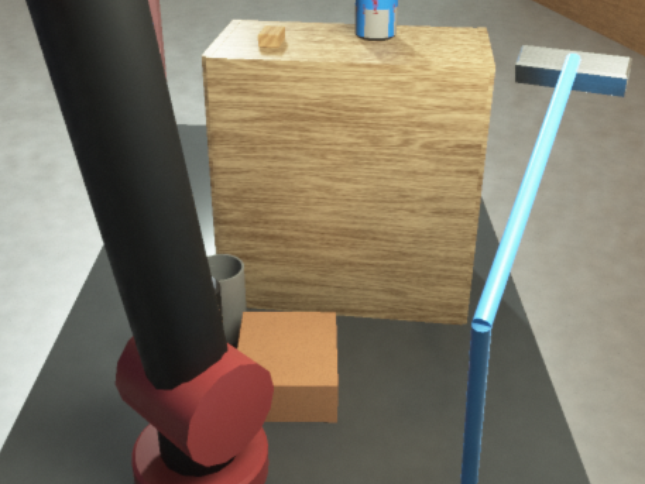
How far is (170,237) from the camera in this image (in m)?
0.62

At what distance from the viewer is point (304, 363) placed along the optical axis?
895 mm

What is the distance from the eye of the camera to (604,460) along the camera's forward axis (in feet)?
5.54

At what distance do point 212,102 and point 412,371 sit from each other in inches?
16.18

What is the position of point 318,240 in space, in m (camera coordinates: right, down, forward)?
(-0.006, -0.002, 1.012)

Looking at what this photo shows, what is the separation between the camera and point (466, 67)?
0.87m

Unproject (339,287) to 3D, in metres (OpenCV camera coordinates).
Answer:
(0.022, 0.060, 1.044)

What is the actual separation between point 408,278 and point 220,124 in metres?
0.32

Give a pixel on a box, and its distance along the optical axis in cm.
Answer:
(295, 361), 89.7 cm

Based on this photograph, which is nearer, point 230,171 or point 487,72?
point 487,72

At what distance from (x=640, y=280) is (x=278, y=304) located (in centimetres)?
156.7

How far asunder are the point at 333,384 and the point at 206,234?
0.47 meters

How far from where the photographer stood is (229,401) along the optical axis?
2.377 feet

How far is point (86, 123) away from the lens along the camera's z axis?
0.55 metres

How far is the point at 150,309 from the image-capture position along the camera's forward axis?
656mm

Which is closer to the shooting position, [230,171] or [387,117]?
[387,117]

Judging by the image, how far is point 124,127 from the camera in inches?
21.84

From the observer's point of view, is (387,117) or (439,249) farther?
(439,249)
